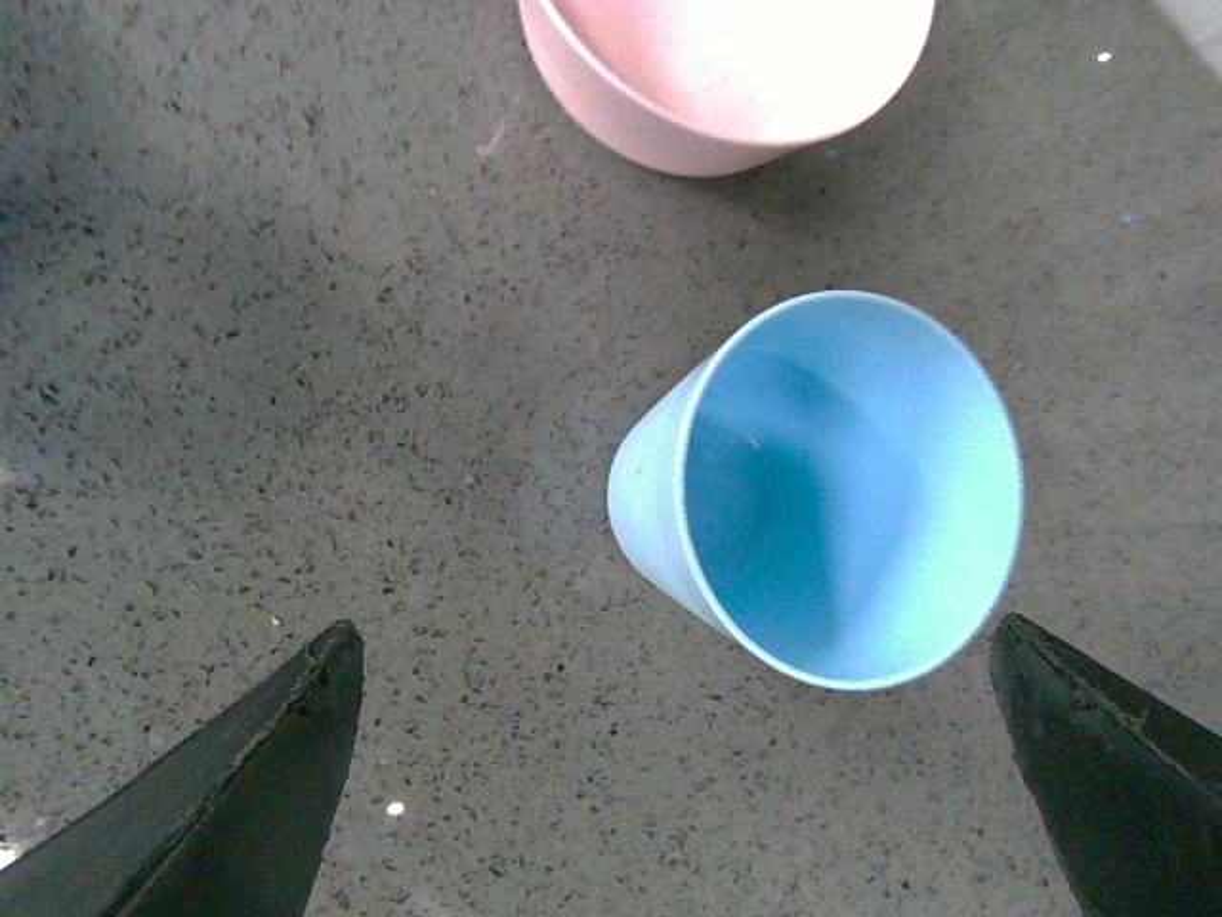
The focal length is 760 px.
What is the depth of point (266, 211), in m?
0.20
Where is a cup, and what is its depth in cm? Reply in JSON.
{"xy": [760, 482], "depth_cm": 22.3}
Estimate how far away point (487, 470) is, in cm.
20.6
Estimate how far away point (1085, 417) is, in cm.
27.3
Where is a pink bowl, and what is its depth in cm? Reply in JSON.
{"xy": [694, 86], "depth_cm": 23.1}
